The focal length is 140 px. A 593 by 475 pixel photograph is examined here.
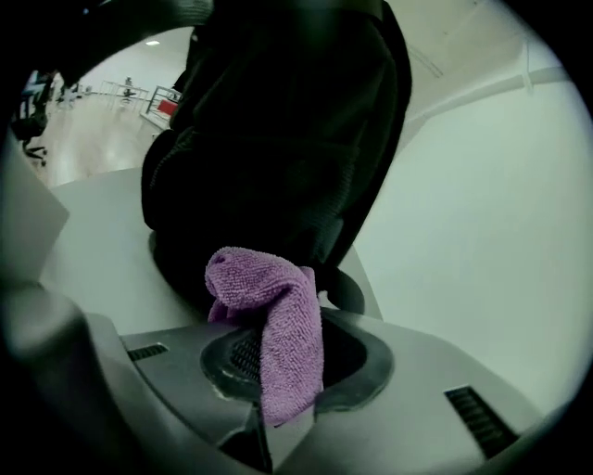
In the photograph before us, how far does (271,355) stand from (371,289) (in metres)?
0.50

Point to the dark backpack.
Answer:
[278,121]

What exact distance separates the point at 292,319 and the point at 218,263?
0.05m

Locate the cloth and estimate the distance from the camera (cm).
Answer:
(270, 325), 6.9 cm

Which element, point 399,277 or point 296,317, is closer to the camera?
point 296,317

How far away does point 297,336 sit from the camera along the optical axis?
0.214 ft

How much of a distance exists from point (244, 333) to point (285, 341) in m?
0.02

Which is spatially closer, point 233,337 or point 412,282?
point 233,337

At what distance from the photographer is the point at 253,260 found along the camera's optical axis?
0.07 metres

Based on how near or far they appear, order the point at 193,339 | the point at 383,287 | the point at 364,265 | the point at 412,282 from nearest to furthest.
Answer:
the point at 193,339 → the point at 412,282 → the point at 383,287 → the point at 364,265

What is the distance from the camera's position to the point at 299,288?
7.4cm

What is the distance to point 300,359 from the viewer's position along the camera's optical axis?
60mm

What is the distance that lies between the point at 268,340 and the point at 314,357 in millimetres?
27

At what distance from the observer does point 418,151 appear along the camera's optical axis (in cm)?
70.4

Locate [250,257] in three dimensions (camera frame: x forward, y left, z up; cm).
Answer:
(7.6, 2.8, -1.1)

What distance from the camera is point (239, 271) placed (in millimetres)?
72

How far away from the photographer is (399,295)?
13.96 inches

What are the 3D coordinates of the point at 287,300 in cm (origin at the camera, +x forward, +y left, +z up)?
(7.1, 0.7, -3.3)

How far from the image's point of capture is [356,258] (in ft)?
2.06
